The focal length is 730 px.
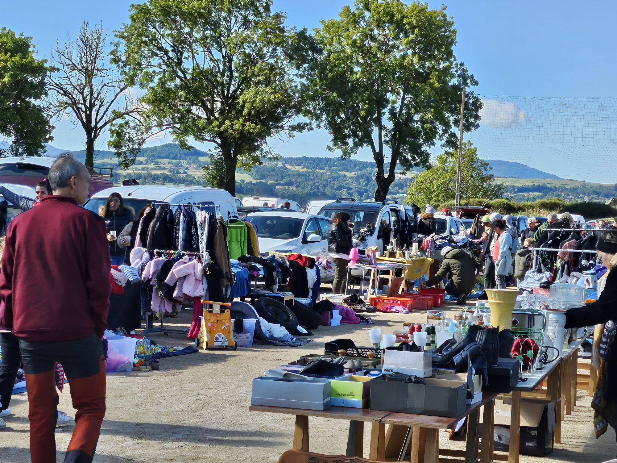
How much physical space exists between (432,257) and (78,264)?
14.5 m

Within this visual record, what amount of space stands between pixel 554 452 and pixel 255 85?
113 feet

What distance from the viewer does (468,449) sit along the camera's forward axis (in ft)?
14.5

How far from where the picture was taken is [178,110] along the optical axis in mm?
38562

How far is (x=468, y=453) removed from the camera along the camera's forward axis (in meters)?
4.40

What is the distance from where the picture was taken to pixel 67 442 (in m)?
5.51

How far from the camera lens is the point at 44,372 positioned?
161 inches

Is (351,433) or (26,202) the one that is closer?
(351,433)

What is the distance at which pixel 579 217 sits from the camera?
22656 mm

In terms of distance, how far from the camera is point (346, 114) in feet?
135

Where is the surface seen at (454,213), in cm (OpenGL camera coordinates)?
(595, 75, -2984)

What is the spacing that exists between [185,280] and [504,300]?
234 inches

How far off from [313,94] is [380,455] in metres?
37.6

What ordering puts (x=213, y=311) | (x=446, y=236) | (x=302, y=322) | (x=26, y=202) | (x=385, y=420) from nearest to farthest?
(x=385, y=420) → (x=213, y=311) → (x=302, y=322) → (x=26, y=202) → (x=446, y=236)

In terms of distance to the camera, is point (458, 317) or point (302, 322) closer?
point (458, 317)

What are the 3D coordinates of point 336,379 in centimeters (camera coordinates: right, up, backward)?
(14, -76, -375)

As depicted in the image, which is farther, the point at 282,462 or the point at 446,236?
the point at 446,236

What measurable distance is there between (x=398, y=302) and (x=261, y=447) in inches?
375

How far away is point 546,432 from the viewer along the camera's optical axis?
18.4 ft

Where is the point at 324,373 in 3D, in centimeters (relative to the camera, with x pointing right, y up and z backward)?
(9, -77, -397)

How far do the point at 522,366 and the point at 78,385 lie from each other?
2.82m

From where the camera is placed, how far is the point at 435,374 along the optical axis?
3.95 meters

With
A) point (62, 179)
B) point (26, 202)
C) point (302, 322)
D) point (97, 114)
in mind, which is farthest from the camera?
point (97, 114)
